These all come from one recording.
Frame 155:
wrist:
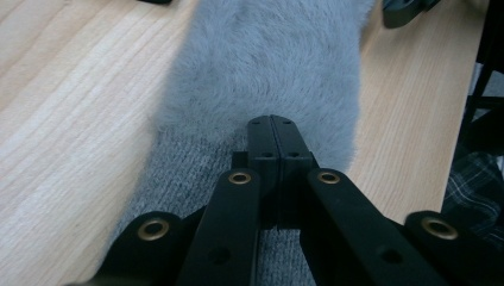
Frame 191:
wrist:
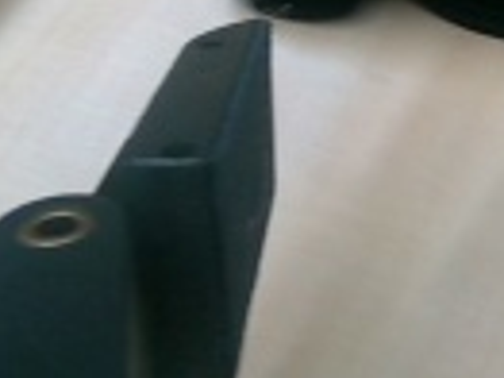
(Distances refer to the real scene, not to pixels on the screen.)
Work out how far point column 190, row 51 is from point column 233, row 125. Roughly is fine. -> 2 centimetres
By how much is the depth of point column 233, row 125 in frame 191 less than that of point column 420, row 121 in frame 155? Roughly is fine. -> 9 centimetres
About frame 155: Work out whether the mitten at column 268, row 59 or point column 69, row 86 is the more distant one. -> The mitten at column 268, row 59
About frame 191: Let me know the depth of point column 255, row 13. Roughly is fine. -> 18 centimetres
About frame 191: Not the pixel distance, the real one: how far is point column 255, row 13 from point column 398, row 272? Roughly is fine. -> 6 centimetres
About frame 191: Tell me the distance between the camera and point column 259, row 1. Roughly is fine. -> 18 centimetres
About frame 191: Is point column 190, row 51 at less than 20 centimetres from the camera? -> Yes
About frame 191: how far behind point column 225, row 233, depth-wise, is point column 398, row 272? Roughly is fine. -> 8 centimetres
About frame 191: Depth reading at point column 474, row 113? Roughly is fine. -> 17 centimetres
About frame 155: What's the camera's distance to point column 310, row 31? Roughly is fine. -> 16 centimetres
